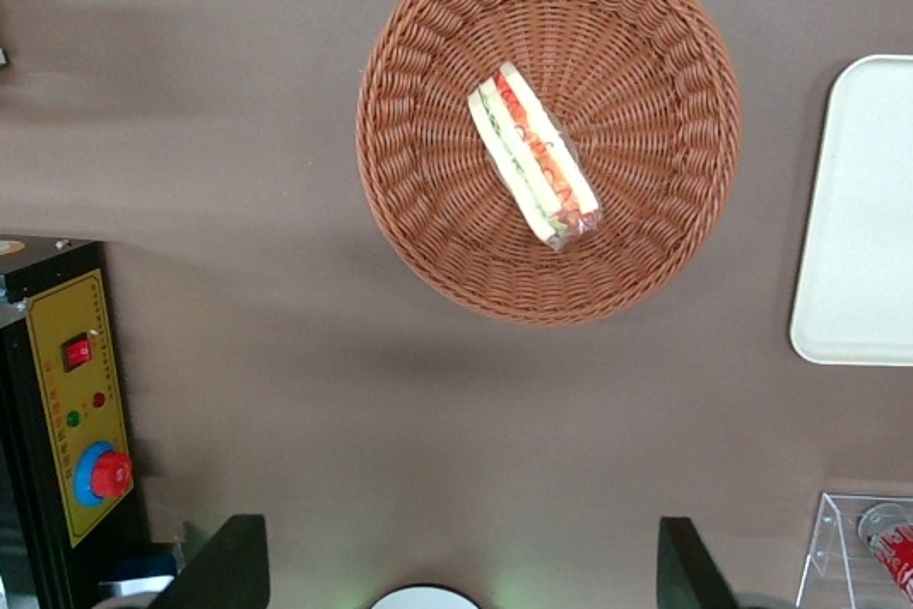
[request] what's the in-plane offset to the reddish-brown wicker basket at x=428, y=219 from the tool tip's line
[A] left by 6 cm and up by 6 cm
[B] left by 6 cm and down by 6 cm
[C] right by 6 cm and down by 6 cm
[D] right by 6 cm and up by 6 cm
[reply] A
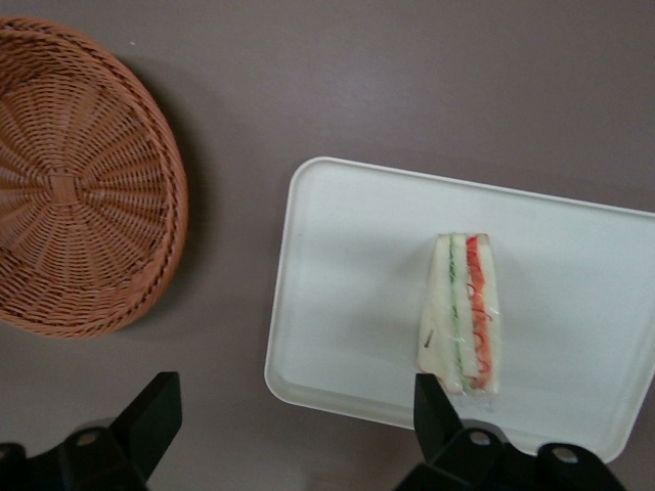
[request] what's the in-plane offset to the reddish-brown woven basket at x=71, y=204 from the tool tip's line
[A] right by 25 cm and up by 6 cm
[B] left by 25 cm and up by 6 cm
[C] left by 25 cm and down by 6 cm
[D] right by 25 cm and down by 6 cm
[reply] B
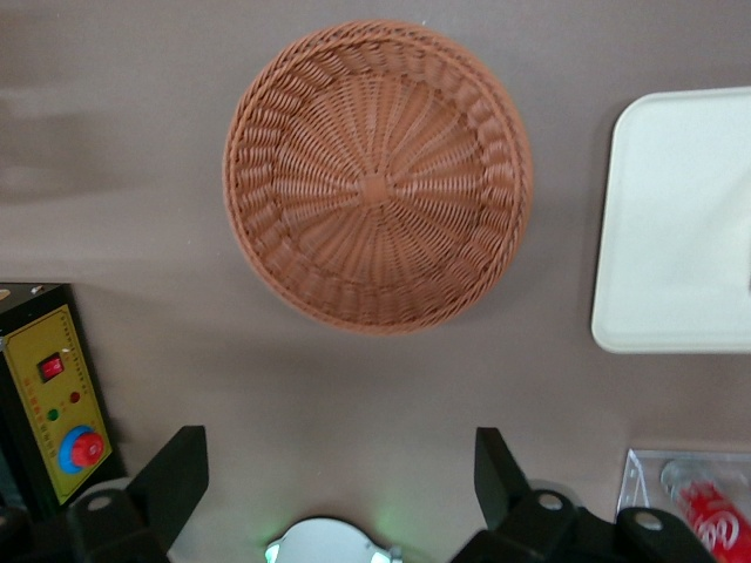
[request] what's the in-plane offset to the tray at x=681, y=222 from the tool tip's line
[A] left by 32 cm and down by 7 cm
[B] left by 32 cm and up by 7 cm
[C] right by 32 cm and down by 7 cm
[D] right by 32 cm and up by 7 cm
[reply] D
